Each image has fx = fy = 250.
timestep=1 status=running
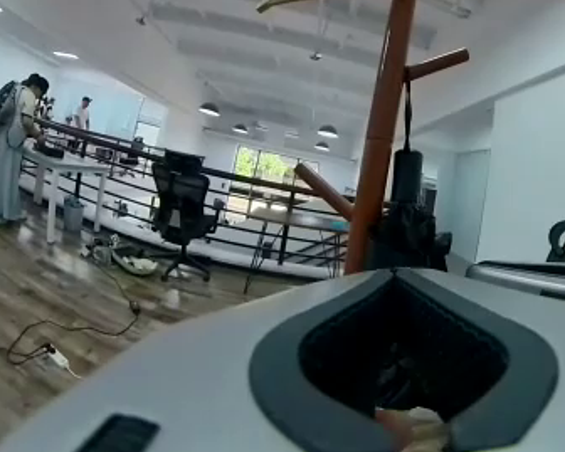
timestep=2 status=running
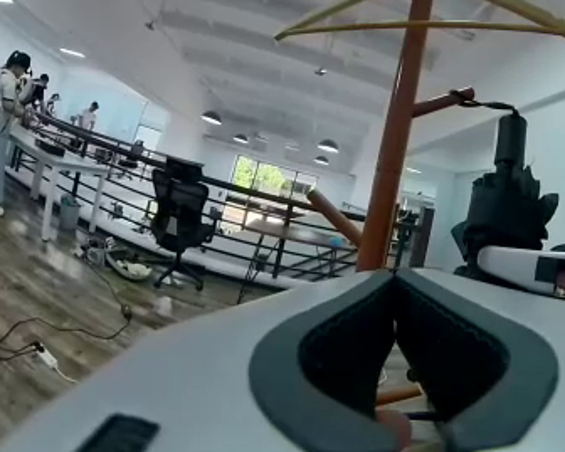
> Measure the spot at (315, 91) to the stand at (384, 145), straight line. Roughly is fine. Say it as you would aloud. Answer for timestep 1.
seventeen feet
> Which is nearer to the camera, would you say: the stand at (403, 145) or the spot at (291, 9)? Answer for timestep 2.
the stand at (403, 145)
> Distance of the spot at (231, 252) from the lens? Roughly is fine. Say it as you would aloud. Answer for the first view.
eleven feet
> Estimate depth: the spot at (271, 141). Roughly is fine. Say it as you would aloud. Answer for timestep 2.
seventeen feet
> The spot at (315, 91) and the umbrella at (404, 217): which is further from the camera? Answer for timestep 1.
the spot at (315, 91)
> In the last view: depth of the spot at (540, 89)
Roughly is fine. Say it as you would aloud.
three feet
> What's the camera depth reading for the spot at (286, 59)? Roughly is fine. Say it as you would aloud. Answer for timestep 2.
thirteen feet
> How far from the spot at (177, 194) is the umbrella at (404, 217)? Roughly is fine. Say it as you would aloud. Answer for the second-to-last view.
seven feet
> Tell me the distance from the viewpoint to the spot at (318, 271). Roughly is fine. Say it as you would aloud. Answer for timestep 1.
eleven feet
